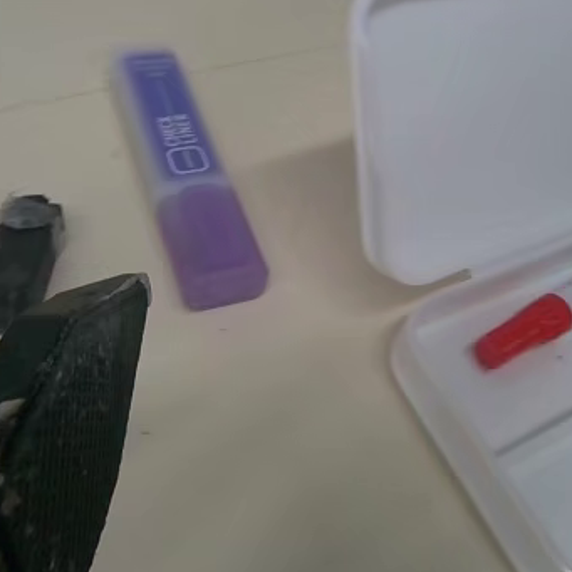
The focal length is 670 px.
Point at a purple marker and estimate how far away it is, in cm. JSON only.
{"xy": [190, 176], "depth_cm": 21.5}
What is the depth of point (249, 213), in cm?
23.6
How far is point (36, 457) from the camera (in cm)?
6.4
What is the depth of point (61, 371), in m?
0.069
